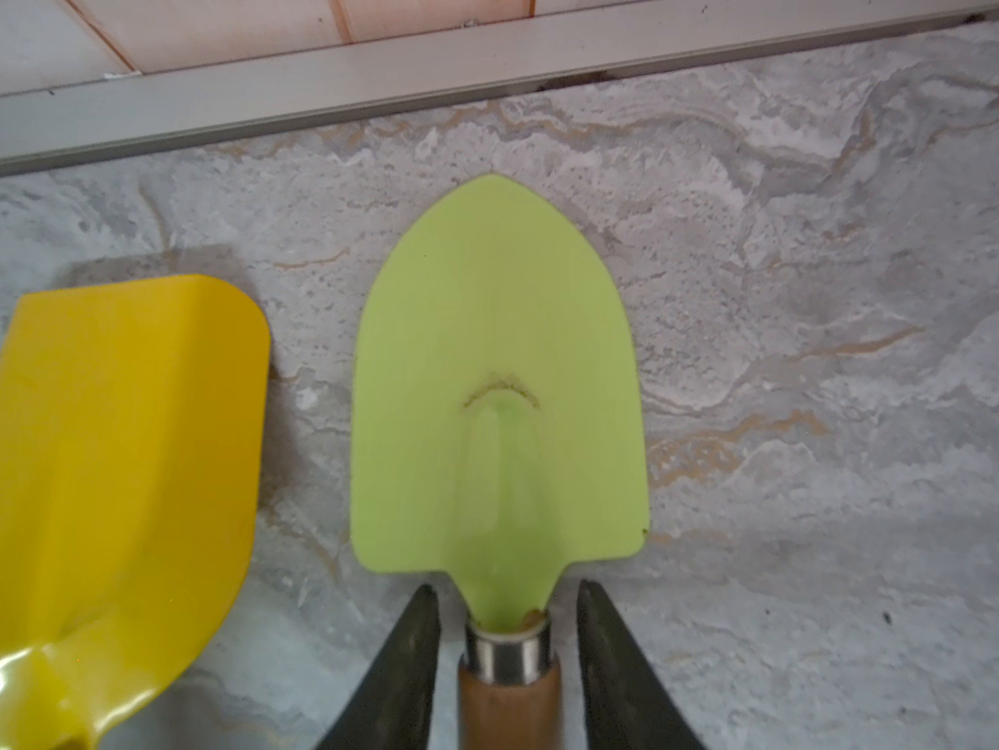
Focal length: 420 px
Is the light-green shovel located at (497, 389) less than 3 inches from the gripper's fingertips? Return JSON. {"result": true}
